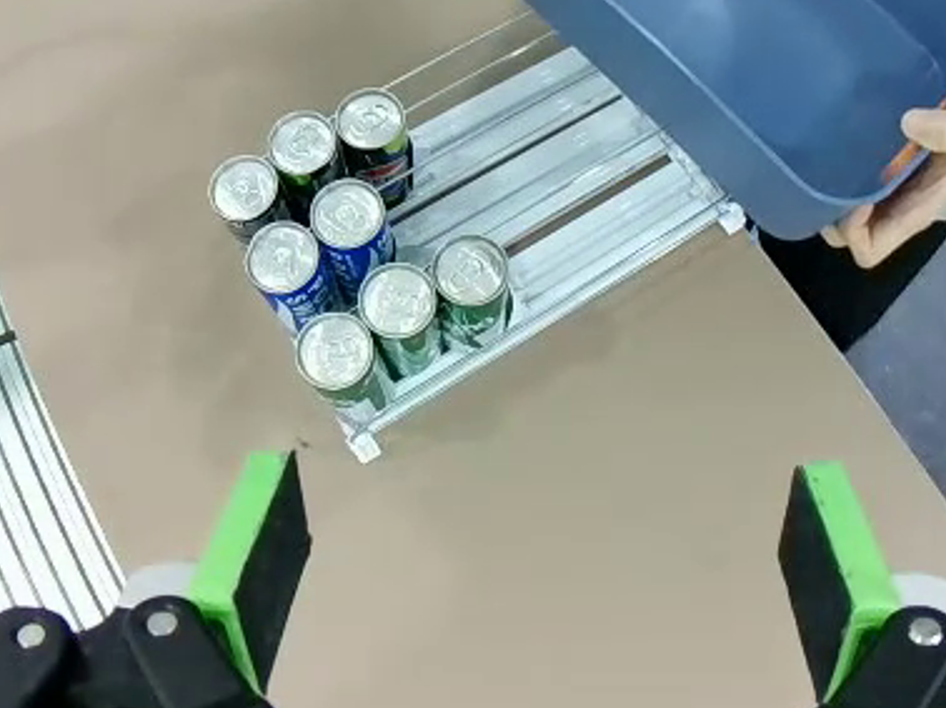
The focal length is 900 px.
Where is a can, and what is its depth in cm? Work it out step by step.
Pixel: (399, 291)
Edge pixels: (372, 332), (436, 302)
Span in the image = √((436 - 372)² + (332 - 302)²) = 71 px
Actual span ≈ 4.6 cm
Distance = focal length × actual span / span in the image = 900 × 4.6 / 71 = 58.3 cm
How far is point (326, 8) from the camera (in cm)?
83.6
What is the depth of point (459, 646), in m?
0.628
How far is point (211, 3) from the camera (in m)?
0.836
